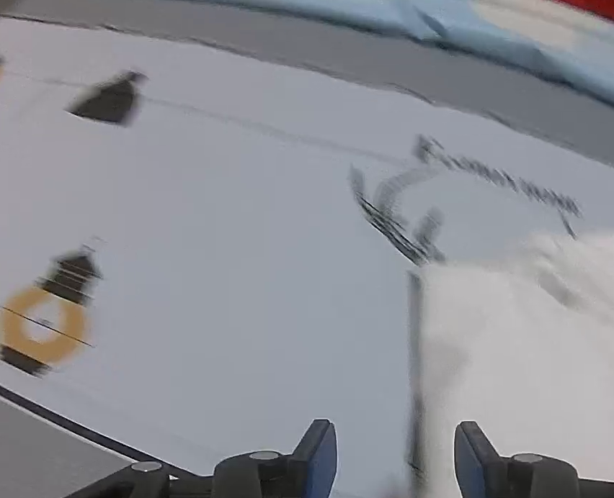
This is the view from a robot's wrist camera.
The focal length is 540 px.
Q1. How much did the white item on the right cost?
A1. The photo can't tell us what it cost.

Q2. Could you check which is nearer to the camera, pixel 511,7 or the pale blue printed bedsheet near 194,227?
A2. The pale blue printed bedsheet near 194,227.

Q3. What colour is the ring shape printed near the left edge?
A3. Yellow-orange

Q4. Which would the camera see as farther away: pixel 65,70 or pixel 61,388?
A4. Pixel 65,70.

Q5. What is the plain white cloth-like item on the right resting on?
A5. It is resting on a pale surface printed with dark drawings.

Q6. The pale blue printed bedsheet near 194,227 to pixel 550,234, how far?
A6. 9.2 inches.

